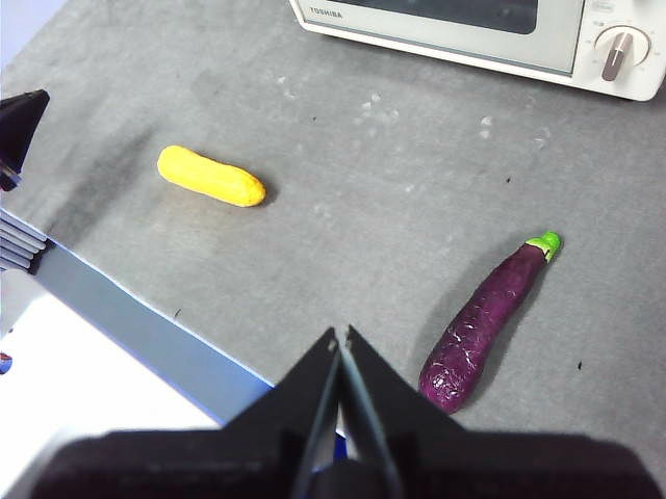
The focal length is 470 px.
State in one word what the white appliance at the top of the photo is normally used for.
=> Cooking
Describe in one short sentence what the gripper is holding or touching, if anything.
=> The gripper isn't holding or touching any object.
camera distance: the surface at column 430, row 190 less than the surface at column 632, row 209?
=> No.
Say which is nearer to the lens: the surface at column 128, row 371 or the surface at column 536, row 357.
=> Looks like the surface at column 536, row 357.
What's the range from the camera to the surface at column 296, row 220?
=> That's 0.459 metres.
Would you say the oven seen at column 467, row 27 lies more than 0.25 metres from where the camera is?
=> Yes.
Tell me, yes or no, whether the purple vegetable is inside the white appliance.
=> No, it's outside it.
